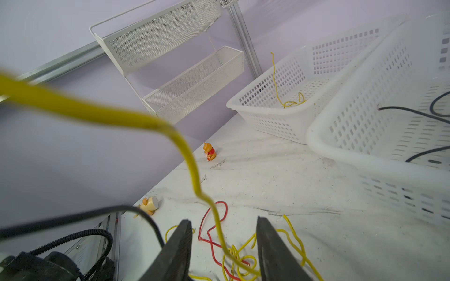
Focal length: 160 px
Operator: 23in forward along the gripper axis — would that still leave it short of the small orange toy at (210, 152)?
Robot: Nope.
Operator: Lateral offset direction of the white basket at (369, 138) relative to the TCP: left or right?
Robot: Right.
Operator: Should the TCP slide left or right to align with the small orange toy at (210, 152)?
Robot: Left.
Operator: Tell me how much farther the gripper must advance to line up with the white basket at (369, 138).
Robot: 5.4in.
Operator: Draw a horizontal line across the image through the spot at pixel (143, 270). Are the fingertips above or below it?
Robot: Above.
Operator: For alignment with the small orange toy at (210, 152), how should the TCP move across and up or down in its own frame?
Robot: 1.2in to the left, then 6.2in down.
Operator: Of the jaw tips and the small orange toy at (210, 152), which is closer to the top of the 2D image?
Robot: The small orange toy at (210, 152).
